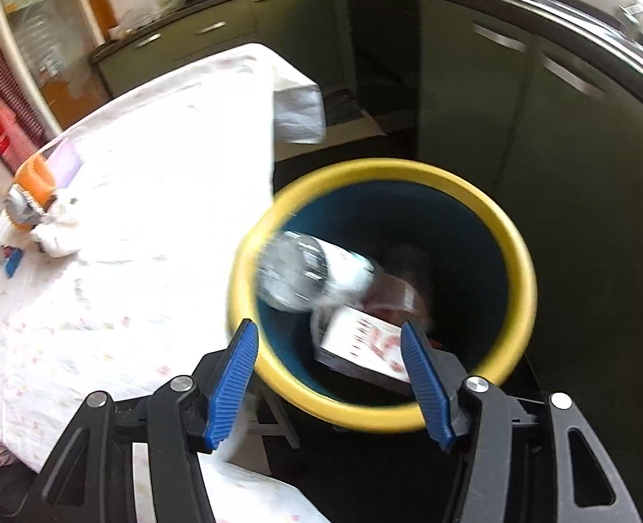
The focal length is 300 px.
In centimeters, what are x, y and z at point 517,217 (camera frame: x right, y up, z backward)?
(43.7, 9.4, -56.7)

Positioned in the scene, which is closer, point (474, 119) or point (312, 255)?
point (312, 255)

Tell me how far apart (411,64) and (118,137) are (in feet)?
2.686

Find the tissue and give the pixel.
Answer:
[59, 229]

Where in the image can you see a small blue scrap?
[13,261]

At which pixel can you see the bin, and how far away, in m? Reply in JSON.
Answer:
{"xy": [526, 274], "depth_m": 0.189}

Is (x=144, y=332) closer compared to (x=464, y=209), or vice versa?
(x=144, y=332)

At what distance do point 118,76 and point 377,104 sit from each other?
1372 millimetres

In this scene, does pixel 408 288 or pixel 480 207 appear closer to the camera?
pixel 480 207

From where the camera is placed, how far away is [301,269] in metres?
0.224

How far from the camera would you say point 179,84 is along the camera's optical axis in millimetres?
380

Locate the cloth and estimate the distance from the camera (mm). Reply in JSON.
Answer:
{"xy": [135, 274], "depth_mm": 196}

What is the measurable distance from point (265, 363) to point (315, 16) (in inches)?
64.12

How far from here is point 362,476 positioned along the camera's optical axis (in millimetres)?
651

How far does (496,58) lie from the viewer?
41.8 centimetres

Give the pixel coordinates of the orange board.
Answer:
(37,175)

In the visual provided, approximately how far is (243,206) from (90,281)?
0.500 ft

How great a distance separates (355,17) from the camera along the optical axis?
95.4 cm

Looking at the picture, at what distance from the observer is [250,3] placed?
40.93 inches

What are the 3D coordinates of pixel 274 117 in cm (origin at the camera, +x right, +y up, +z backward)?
(-8.8, 26.4, -50.8)

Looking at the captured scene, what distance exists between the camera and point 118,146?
1.055 feet

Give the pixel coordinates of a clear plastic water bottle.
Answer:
(302, 276)

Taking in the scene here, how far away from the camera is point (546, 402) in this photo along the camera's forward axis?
0.063 meters
